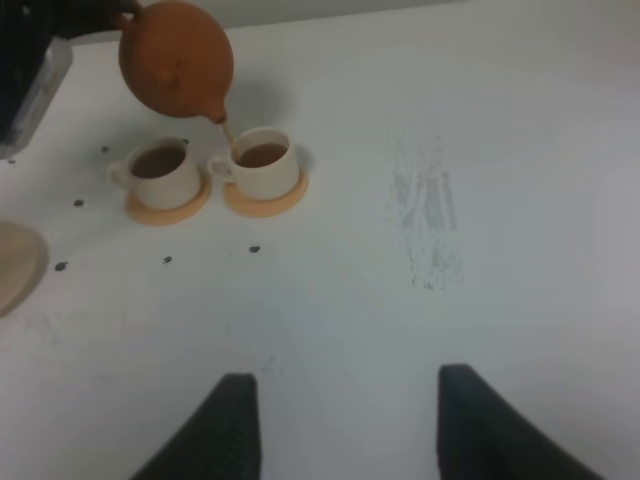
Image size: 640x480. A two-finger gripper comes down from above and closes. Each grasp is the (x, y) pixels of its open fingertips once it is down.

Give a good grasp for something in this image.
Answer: [[108, 197], [198, 157]]

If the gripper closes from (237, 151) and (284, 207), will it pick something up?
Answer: Yes

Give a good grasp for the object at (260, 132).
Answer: [[226, 197], [305, 154]]

